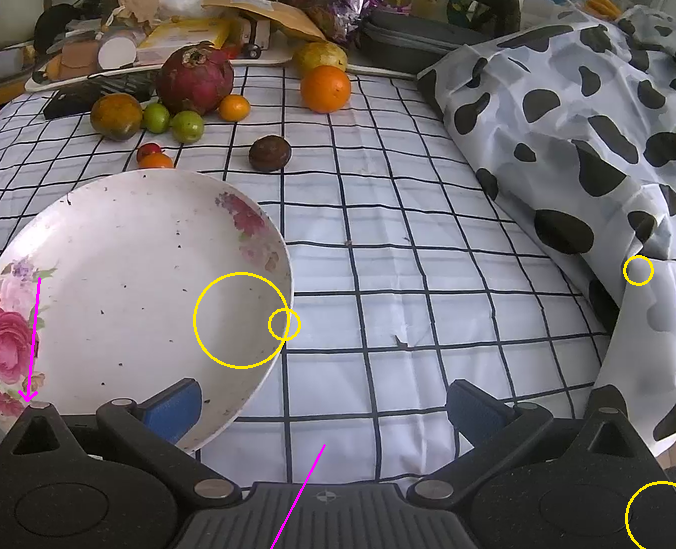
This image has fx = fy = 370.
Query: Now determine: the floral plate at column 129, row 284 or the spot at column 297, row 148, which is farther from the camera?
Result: the spot at column 297, row 148
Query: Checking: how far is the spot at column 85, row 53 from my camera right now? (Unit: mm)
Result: 349 millimetres
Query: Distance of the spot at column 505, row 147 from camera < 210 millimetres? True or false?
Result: false
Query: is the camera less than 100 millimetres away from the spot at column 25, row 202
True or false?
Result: false
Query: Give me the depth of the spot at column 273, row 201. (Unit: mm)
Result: 275 millimetres
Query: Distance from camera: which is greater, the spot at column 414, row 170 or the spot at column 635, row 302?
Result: the spot at column 414, row 170
